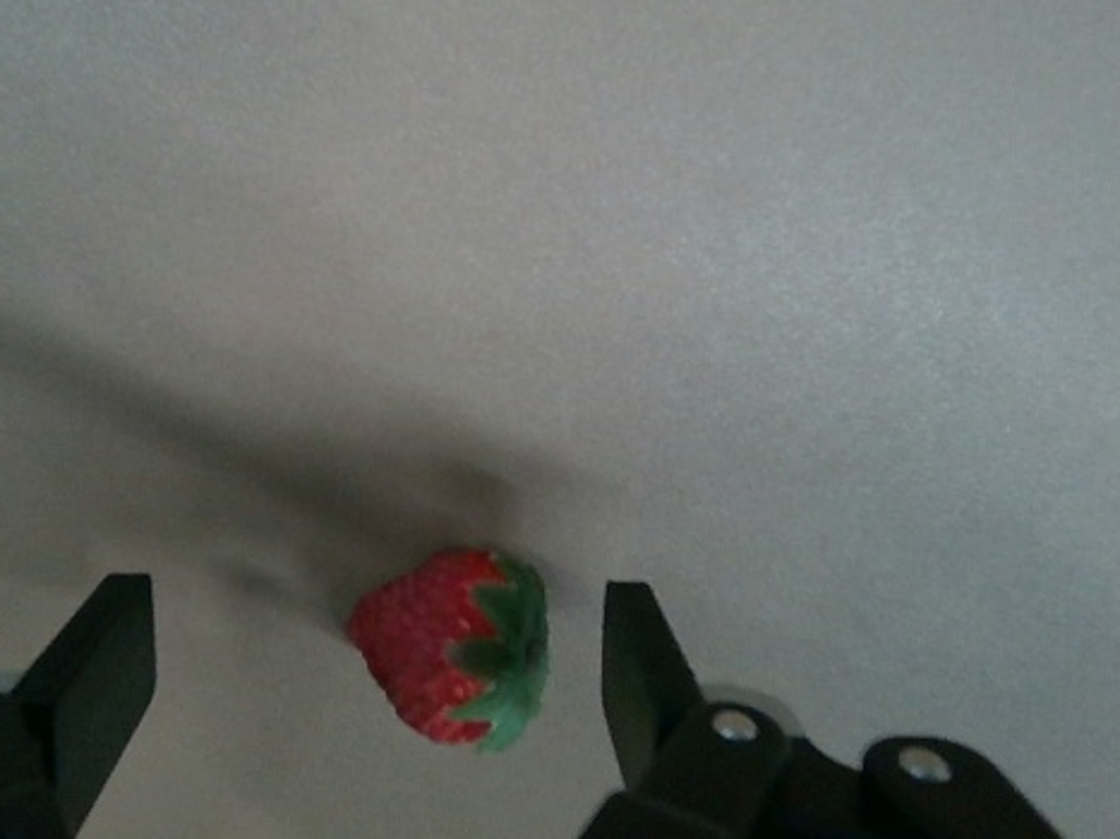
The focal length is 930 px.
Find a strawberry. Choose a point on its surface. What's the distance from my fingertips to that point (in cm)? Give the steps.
Where the fingertips would meet: pixel (378, 646), depth ≈ 16.4 cm
Strawberry: pixel (447, 634), depth ≈ 15.3 cm
Ahead = object depth - fingertip depth = 15.3 - 16.4 = -1.1 cm
Right of the fingertips ≈ 1.2 cm
Down from the fingertips ≈ -0.6 cm
Total distance = √(ahead² + right² + down²) = √((-1.1)² + 1.2² + (-0.6)²) = 1.7 cm
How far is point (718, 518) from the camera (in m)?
0.171
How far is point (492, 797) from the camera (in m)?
0.179
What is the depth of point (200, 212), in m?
0.160
